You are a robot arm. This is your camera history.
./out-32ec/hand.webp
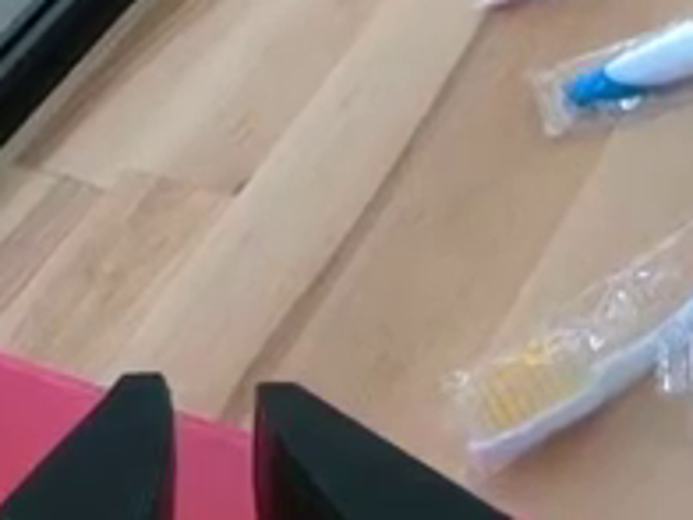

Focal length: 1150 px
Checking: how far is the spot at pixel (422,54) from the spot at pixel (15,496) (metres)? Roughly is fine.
0.23 m

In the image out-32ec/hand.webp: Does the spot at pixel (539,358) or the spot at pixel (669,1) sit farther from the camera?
The spot at pixel (669,1)

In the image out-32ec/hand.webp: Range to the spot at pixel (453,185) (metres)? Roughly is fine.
0.27 m

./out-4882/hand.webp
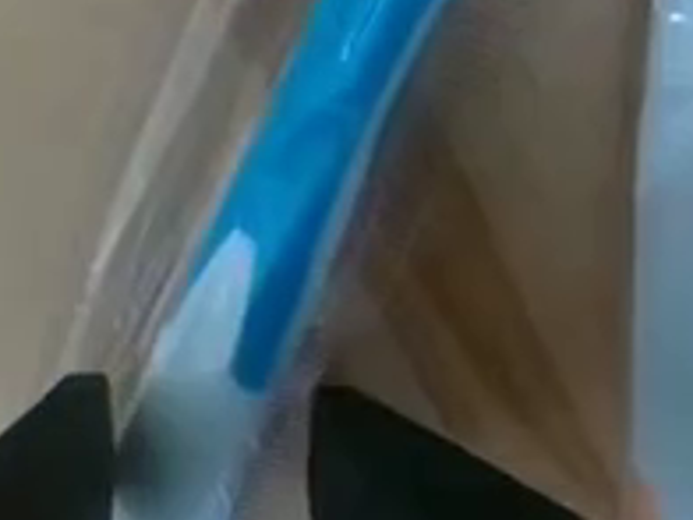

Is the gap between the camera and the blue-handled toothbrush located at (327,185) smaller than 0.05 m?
Nope

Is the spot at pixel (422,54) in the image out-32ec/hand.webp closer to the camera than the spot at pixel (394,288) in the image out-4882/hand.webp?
Nope

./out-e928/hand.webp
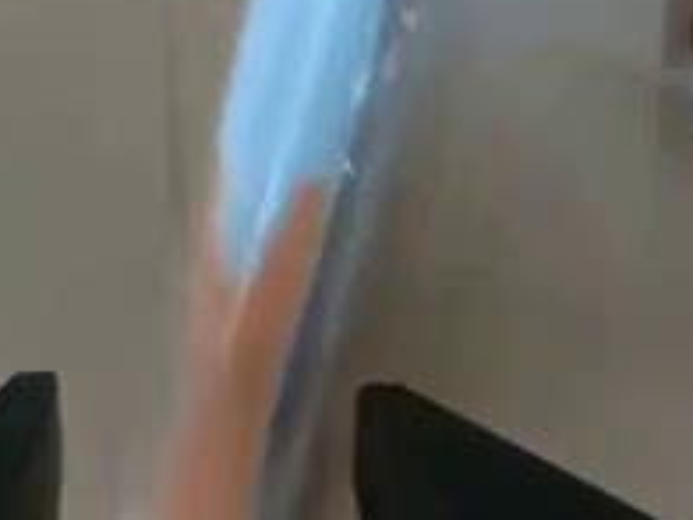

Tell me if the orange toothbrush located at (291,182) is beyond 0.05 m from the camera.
Yep

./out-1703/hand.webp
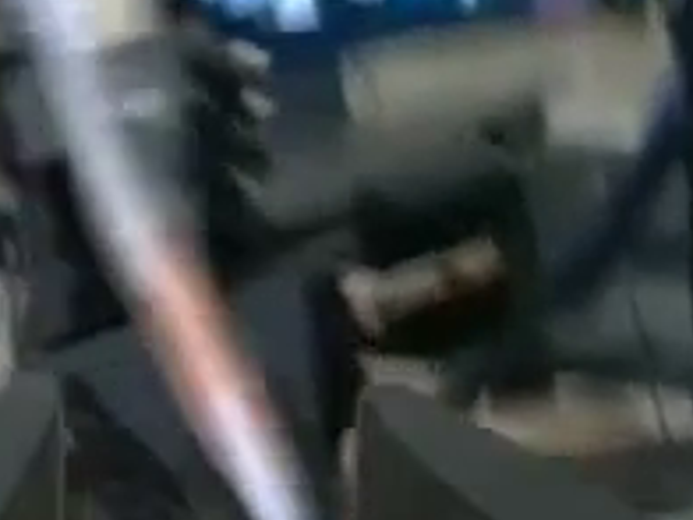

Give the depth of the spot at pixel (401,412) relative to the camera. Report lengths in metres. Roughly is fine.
0.10 m

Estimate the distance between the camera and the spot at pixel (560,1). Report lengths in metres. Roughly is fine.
1.33 m

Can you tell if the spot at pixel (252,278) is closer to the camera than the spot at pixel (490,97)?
Yep

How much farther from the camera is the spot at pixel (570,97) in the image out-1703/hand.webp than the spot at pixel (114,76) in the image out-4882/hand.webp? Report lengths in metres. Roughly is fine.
1.28 m

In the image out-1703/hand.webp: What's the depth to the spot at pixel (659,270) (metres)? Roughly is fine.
0.87 m

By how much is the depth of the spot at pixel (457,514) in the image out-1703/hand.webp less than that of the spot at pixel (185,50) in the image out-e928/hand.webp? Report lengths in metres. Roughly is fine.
0.03 m

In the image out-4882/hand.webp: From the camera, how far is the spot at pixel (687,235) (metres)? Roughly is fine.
0.10 m

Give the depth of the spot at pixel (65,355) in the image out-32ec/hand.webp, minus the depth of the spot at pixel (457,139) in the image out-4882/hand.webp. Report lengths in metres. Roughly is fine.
0.17 m

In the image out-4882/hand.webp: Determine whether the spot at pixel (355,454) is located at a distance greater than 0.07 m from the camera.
Yep

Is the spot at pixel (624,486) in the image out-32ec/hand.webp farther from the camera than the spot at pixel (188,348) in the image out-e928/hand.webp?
Yep

